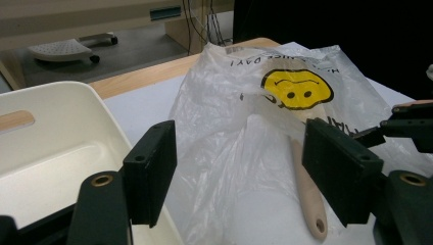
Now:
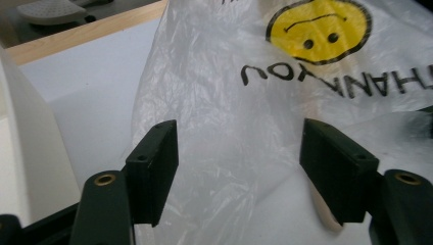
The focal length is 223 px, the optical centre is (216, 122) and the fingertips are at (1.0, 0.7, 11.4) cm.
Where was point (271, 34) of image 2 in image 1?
[265, 84]
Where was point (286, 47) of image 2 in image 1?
[275, 94]
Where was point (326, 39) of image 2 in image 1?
[303, 94]
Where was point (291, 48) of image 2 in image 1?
[278, 95]
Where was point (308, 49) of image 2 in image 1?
[291, 98]
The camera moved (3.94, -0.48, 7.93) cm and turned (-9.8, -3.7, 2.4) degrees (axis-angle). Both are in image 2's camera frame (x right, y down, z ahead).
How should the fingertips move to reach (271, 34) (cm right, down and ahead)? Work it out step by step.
Same point in image 1: (265, 84)
Lens distortion: too large to triangulate
Depth by eye: about 28.4 cm
Right of the camera: about 7.0 cm
Down from the camera: about -11.4 cm
Offset = (right, down, depth) - fingertips = (7.0, -11.4, 28.4) - (1.0, 0.7, 11.4) = (6.0, -12.1, 17.0) cm
Is that point where the fingertips would close? no
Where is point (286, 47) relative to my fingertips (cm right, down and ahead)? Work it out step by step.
Same point in image 1: (275, 94)
Lens distortion: small
Without the rotation = (275, 94) rotated by (9.8, 3.7, -2.4) degrees = (291, 50)
Disparity in x = 291 - 286 = 5 px, too small to triangulate
Depth by eye: about 27.2 cm
Right of the camera: about 8.6 cm
Down from the camera: about -9.3 cm
Offset = (right, down, depth) - fingertips = (8.6, -9.3, 27.2) - (1.0, 0.7, 11.4) = (7.6, -10.0, 15.8) cm
Is that point where the fingertips would close? no
